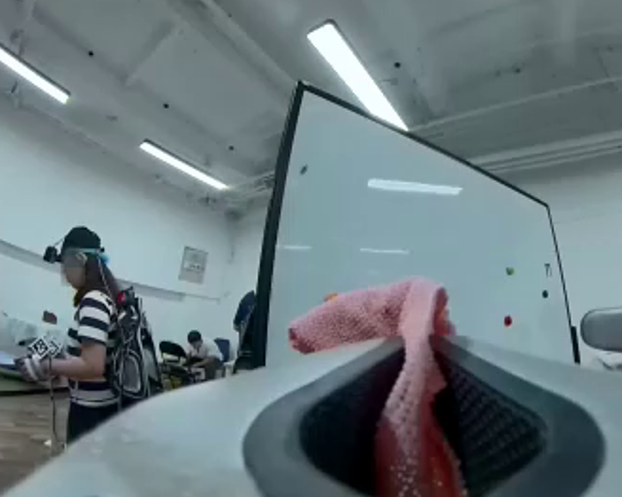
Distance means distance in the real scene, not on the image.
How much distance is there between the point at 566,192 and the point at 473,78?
5.187ft

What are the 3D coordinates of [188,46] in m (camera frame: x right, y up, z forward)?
(-1.312, 1.847, 2.393)

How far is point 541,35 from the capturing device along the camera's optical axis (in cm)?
150.3

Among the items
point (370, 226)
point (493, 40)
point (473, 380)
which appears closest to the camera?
point (473, 380)

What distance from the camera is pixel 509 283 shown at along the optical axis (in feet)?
2.422

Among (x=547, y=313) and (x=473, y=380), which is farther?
(x=547, y=313)

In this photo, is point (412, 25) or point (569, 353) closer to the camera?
point (569, 353)

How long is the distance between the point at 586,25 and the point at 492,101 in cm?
129.9

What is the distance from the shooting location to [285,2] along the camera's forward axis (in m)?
1.920

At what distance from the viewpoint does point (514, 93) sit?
87.53 inches

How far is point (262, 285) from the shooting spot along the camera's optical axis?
487 millimetres

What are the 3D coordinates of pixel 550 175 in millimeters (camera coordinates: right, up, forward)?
(2466, 698, 2191)

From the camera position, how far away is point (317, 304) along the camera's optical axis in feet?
1.690

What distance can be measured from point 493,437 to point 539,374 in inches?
0.92

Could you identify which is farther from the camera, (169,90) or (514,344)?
(169,90)

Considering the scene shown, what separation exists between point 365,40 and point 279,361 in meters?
2.662

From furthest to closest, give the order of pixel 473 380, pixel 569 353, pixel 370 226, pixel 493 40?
pixel 493 40 > pixel 569 353 > pixel 370 226 > pixel 473 380

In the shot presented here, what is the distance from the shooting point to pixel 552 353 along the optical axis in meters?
0.766

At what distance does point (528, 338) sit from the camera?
28.52 inches

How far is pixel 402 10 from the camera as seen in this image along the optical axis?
5.753ft

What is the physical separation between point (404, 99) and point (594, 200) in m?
2.323

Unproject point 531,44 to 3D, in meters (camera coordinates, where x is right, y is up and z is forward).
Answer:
(1.924, 1.863, 1.631)

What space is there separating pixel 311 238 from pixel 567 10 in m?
2.887
